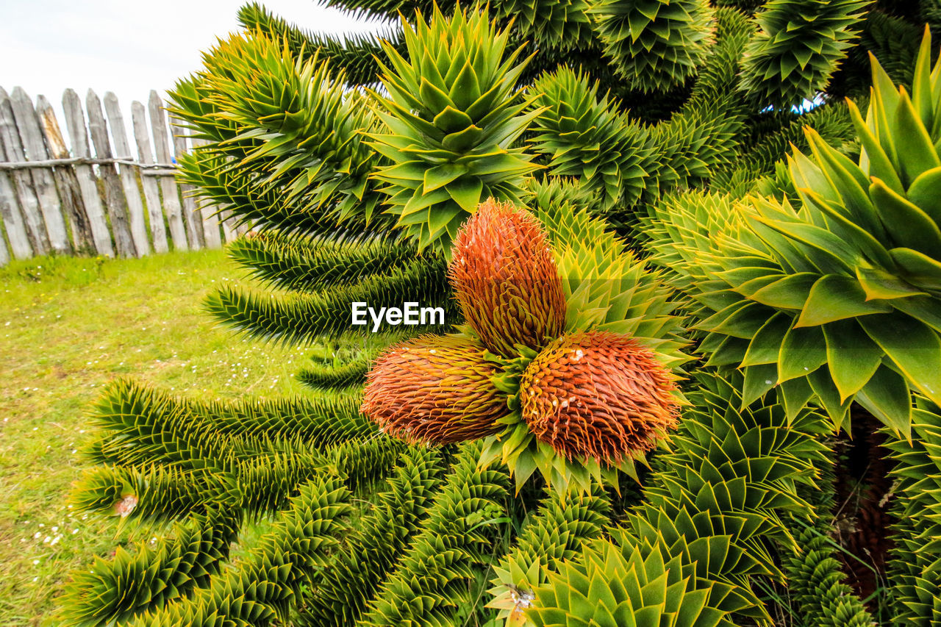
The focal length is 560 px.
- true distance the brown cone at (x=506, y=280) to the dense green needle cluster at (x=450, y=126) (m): 0.16
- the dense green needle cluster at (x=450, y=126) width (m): 0.12
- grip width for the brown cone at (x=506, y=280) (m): 0.08
